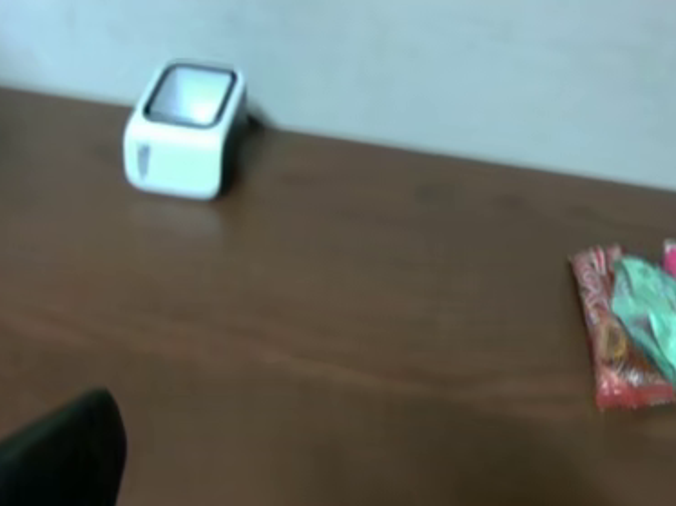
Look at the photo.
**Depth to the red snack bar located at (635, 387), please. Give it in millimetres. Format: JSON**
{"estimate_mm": 399}

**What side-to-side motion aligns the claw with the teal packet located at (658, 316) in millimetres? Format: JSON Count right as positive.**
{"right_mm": 180}

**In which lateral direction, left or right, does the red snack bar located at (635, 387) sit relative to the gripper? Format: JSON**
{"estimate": "right"}

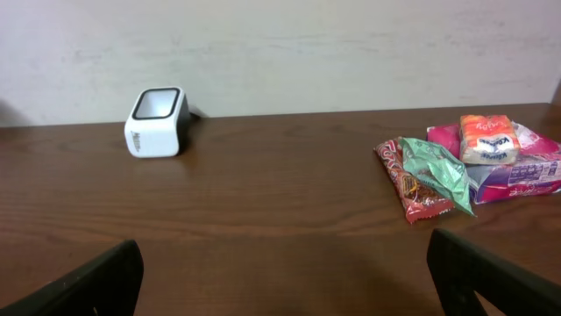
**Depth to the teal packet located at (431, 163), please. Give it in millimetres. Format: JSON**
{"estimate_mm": 347}

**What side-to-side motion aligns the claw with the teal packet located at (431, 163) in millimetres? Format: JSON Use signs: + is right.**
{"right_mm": 187}

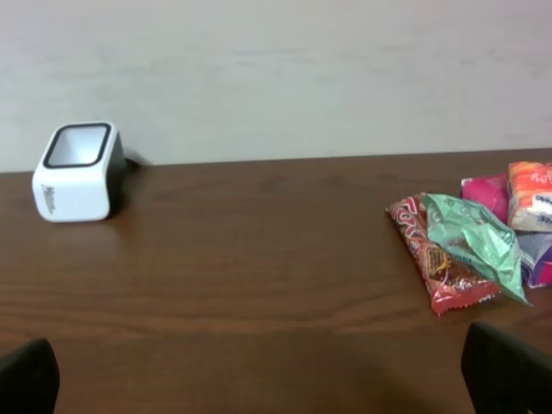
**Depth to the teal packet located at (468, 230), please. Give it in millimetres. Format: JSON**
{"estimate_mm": 347}

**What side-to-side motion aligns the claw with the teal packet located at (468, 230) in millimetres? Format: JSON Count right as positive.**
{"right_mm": 187}

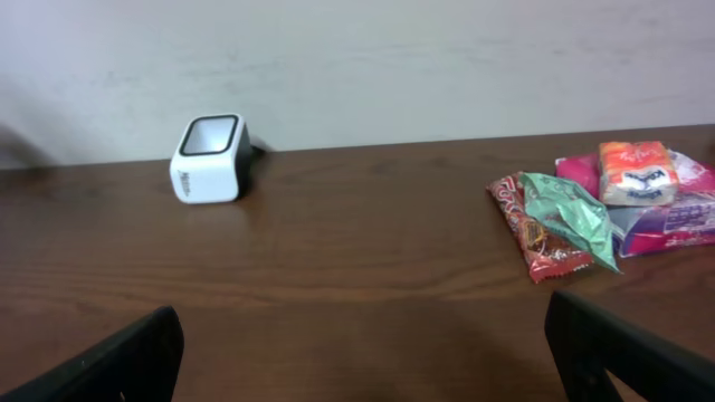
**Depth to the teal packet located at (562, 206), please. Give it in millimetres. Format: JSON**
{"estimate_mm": 338}

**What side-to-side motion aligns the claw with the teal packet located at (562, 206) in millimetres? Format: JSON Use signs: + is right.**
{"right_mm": 194}

